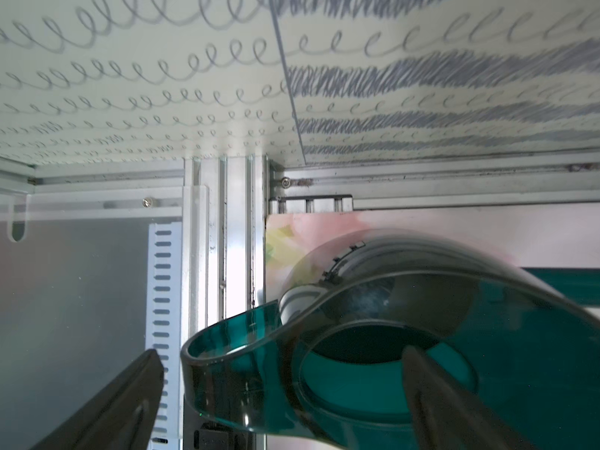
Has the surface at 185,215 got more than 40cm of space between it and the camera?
No.
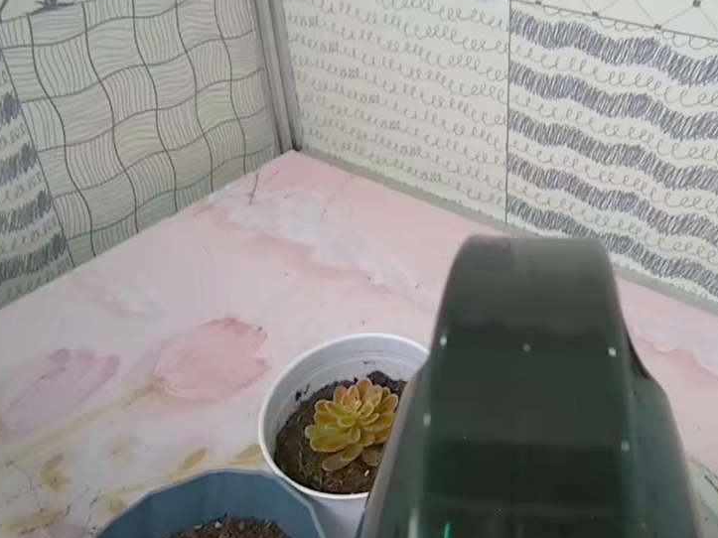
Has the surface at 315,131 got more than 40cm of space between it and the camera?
Yes.
